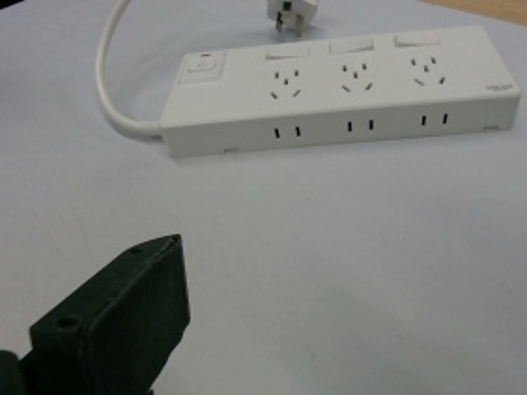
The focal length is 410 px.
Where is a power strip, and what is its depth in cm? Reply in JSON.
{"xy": [415, 83], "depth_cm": 24.3}
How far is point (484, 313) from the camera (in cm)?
17.2
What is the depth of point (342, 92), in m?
0.24
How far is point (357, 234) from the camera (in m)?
0.20
